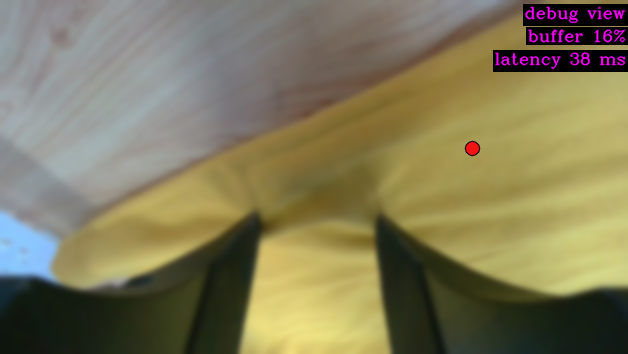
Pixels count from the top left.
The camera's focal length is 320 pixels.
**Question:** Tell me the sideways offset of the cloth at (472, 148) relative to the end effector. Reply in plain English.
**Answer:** In the left-right direction, the cloth at (472, 148) is displaced from the claw by 5.6cm to the right.

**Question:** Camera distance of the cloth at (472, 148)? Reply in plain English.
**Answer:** The scene depth at the cloth at (472, 148) is 11.5cm.

